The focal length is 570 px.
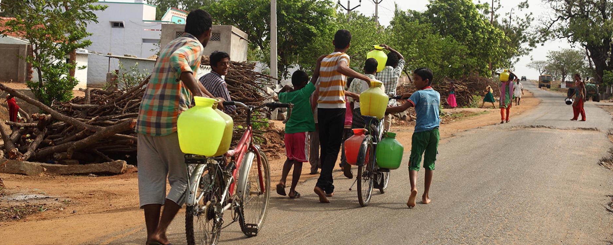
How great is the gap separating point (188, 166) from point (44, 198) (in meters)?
4.09

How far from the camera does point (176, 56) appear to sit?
404cm

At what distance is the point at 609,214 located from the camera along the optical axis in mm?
6525

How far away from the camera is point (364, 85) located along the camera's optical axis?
816 centimetres

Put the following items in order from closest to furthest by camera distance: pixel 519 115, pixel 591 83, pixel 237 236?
pixel 237 236 → pixel 519 115 → pixel 591 83

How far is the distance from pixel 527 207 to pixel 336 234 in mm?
2650

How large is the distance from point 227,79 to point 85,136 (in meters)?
3.11

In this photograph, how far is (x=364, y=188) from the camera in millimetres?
6439

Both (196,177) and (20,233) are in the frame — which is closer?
(196,177)

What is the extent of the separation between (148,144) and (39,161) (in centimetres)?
663

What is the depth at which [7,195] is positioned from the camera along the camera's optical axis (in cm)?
732

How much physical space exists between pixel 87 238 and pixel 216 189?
1482 mm

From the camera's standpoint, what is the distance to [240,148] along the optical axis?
4.63m

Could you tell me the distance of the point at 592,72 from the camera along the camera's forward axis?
62.1m

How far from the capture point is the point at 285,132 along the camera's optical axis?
22.6 feet

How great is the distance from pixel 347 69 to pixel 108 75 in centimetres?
2162

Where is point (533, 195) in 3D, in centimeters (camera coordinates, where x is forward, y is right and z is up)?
(730, 290, -93)

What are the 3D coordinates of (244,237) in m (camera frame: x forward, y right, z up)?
(5.12, -0.55, -1.03)

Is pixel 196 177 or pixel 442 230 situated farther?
pixel 442 230

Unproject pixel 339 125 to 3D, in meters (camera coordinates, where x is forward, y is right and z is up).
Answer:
(6.59, 0.38, -0.03)

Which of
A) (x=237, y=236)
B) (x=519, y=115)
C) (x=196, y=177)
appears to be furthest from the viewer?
(x=519, y=115)

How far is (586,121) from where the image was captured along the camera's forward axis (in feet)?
63.2

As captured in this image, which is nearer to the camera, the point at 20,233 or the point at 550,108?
the point at 20,233
